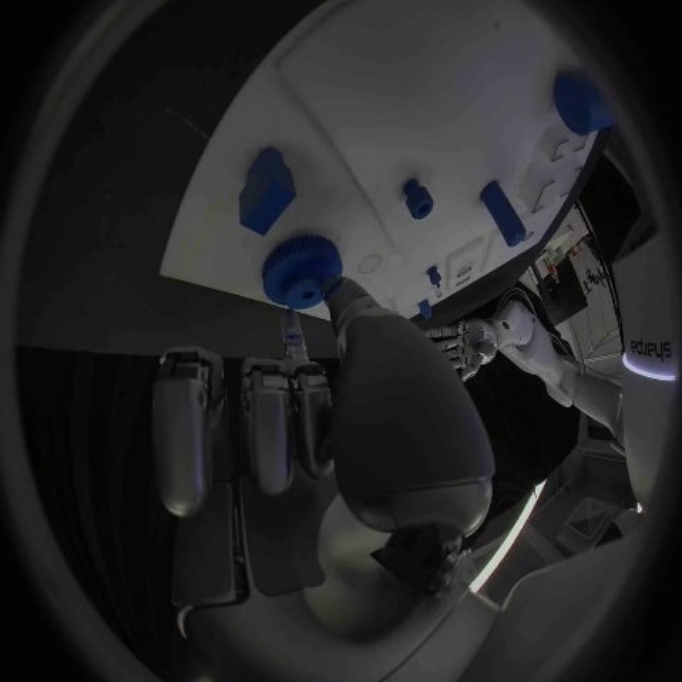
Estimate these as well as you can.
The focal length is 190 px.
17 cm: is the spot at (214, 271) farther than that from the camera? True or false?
False.
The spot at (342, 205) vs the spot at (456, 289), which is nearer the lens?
The spot at (342, 205) sits closer.
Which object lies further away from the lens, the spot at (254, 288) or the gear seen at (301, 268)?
The more distant is the spot at (254, 288).
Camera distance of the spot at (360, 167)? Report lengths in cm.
Looks like 7.3 cm.
